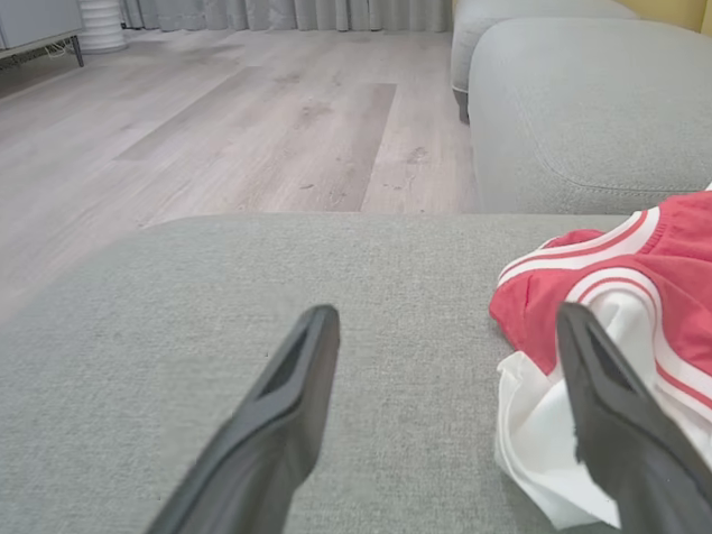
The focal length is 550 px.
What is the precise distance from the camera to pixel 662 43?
99.6 centimetres

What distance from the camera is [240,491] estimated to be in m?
0.070

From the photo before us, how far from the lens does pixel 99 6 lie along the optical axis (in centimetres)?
289.5

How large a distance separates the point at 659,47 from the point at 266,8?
3.034 m

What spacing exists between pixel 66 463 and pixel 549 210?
0.487m

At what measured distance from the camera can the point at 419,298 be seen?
0.302 metres

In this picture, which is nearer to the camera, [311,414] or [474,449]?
[311,414]

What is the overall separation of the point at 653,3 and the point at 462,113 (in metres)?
0.691

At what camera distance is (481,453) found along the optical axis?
0.674 ft

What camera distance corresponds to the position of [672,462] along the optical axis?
0.064m

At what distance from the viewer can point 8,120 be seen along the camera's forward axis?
2.063 m

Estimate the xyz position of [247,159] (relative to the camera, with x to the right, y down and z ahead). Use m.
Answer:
(-0.293, -0.296, 1.603)

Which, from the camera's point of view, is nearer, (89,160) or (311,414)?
(311,414)

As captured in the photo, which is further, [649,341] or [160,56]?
[160,56]

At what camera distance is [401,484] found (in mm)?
200

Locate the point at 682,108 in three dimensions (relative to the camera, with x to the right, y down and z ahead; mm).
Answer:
(401, -198, 624)

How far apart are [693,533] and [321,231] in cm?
36.1
